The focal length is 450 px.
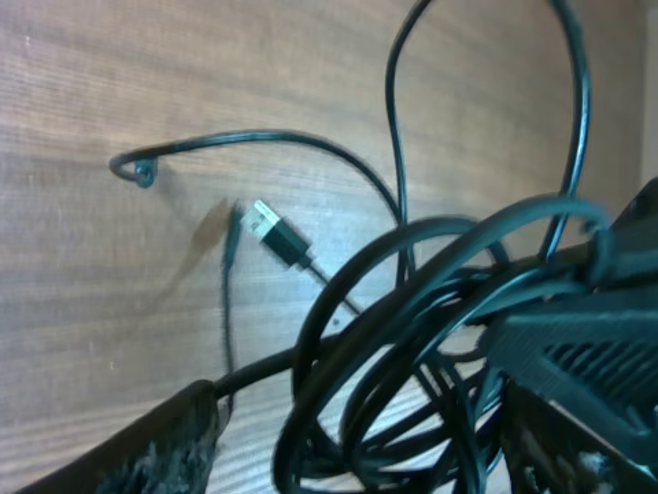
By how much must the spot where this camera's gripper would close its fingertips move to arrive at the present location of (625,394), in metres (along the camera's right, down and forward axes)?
(0.072, 0.005, 0.016)

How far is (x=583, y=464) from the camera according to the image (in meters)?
0.06

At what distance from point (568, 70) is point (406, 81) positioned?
1.051 feet

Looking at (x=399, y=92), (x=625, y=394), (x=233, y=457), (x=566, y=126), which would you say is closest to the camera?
(x=625, y=394)

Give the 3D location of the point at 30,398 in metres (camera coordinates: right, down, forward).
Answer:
(-0.135, 0.069, 0.212)

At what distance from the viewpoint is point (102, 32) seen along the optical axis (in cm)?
22.4

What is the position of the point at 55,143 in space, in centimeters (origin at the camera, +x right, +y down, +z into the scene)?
(-12.5, -4.7, 21.4)

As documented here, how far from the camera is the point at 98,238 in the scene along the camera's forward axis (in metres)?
0.23

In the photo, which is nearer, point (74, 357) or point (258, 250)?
point (74, 357)

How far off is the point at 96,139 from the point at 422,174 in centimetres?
24.5

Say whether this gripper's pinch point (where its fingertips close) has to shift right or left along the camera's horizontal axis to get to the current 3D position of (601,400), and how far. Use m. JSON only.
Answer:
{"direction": "right", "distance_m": 0.064}

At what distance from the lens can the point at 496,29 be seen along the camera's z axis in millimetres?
438

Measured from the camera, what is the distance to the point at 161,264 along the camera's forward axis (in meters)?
0.24

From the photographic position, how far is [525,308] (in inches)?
3.93

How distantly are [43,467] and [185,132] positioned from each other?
17.7 cm

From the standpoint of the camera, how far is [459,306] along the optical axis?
0.308ft

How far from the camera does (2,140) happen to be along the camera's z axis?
0.20m

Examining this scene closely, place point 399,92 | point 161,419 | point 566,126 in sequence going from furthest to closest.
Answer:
point 566,126
point 399,92
point 161,419

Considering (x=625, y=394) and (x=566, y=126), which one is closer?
(x=625, y=394)

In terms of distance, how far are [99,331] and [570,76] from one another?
0.60m

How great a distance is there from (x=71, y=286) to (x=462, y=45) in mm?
368

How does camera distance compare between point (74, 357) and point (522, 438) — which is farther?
point (74, 357)

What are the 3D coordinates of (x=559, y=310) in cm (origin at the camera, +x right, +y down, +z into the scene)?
(5.3, 1.5, 9.8)

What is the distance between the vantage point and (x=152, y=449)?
0.07 metres

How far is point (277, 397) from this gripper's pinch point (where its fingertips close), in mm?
213

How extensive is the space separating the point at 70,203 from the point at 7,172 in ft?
0.09

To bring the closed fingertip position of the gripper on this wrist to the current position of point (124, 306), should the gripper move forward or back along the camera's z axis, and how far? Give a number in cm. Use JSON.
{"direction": "forward", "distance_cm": 14.0}
